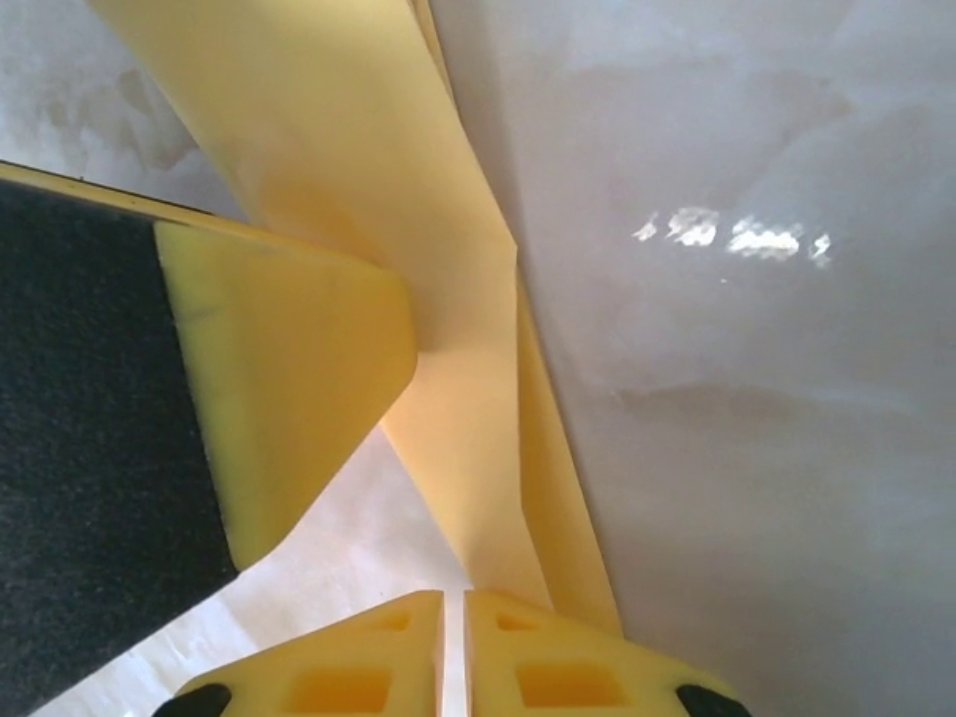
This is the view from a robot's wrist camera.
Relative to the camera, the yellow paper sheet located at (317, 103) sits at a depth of 97 mm.
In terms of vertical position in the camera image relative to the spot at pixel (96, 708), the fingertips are further up.
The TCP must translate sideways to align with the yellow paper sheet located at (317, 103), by 22 mm to the left.
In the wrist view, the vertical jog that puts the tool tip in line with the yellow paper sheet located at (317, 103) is 70 mm up.
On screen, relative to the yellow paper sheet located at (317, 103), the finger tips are lower.
